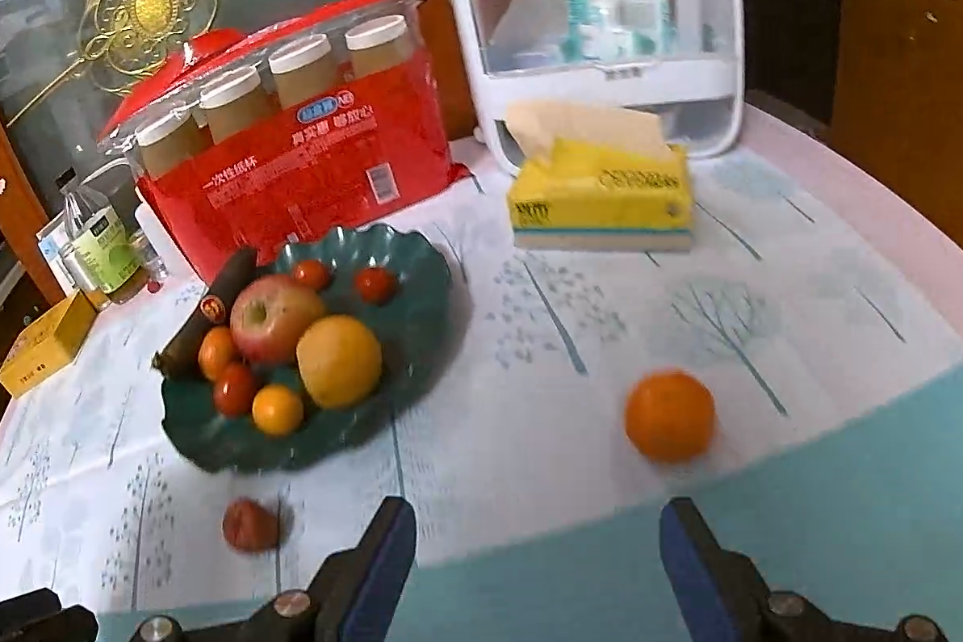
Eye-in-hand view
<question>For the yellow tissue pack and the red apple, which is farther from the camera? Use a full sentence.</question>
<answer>Comparing the yellow tissue pack with the red apple, the object at greater depth is the yellow tissue pack.</answer>
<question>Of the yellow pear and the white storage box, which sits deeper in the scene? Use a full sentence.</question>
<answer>Between the white storage box and the yellow pear, the one that lies farther from the camera is the white storage box.</answer>
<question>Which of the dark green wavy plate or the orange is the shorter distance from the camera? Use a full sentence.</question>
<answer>Out of the dark green wavy plate and the orange, closest to the camera is the orange.</answer>
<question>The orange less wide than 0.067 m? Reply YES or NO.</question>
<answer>YES.</answer>
